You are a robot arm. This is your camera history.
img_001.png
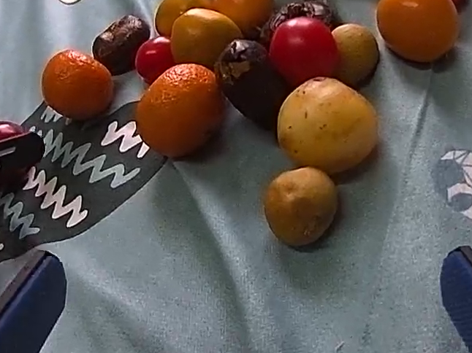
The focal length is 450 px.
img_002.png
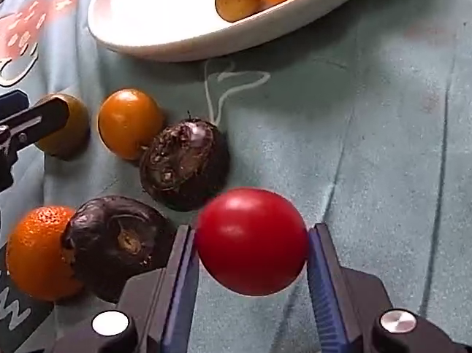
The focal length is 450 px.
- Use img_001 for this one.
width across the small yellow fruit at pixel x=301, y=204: 3 centimetres
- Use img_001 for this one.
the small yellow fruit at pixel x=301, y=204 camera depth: 15 centimetres
